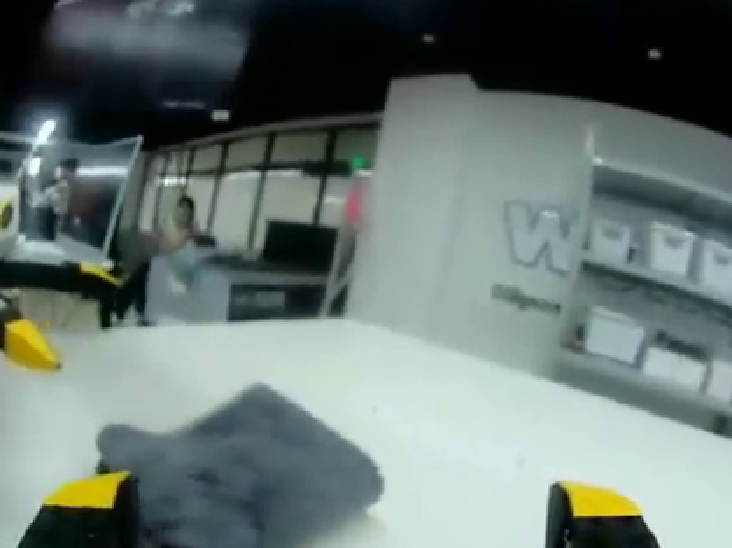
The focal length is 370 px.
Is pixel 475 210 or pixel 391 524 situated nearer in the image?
pixel 391 524

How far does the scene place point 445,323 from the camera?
3127mm

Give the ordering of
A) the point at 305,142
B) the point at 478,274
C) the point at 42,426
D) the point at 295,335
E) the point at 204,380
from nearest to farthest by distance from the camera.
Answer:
the point at 42,426 → the point at 204,380 → the point at 295,335 → the point at 478,274 → the point at 305,142

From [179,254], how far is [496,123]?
2876mm

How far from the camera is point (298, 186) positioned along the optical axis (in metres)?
4.524

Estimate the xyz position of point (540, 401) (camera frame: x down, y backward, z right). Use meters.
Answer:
(0.277, -0.740, 0.401)

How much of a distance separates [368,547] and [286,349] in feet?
1.872

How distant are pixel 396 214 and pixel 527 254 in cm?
130.2

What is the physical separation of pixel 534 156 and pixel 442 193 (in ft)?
2.977

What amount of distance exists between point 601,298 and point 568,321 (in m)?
0.311

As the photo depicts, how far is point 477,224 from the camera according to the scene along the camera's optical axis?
301.7cm

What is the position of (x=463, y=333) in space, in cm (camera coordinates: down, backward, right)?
(48.7, -302.8, 82.4)

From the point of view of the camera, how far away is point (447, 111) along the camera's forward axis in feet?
10.720

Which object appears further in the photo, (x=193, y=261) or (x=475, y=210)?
(x=475, y=210)

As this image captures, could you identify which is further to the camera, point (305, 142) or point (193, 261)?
point (305, 142)

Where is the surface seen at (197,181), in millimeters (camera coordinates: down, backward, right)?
(-1574, -5461, -2692)

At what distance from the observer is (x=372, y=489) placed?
267 mm

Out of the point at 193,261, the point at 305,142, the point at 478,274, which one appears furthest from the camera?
the point at 305,142

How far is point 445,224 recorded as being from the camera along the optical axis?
3.199 meters

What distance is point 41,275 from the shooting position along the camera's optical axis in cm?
26.2

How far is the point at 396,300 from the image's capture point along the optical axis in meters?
3.421

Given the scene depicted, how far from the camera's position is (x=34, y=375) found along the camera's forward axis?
341 mm

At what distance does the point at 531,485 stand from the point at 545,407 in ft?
1.234
